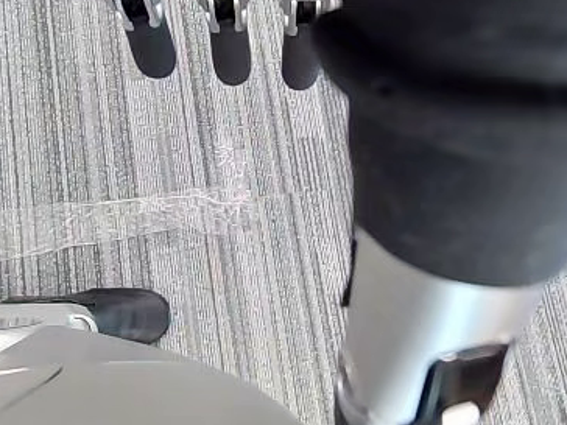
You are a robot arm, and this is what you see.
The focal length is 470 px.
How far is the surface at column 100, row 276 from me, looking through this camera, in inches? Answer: 21.7 in.
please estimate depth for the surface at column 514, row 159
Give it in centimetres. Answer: 4.9 cm.
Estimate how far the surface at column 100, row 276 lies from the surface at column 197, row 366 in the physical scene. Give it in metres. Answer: 0.448 m.
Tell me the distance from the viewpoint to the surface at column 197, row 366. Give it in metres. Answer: 0.143 m.
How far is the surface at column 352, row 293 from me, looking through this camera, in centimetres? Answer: 7.7 cm.
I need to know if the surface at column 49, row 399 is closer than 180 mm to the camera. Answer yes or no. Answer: Yes.
